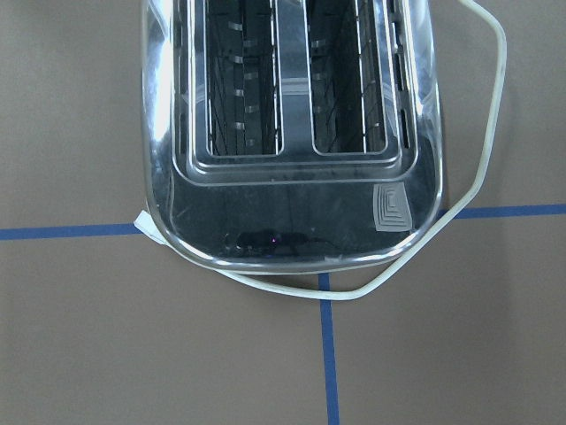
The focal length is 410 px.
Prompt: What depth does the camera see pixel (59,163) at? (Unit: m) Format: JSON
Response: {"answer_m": 0.379}

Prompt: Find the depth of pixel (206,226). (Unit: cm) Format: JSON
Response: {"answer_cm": 19.4}

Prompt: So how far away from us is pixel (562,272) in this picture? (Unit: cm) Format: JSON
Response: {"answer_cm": 39.1}

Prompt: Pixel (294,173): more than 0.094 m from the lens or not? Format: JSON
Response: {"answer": true}

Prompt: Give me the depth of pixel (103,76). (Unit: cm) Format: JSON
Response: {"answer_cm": 39.5}

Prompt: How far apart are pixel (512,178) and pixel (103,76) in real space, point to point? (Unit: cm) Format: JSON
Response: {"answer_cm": 41.0}

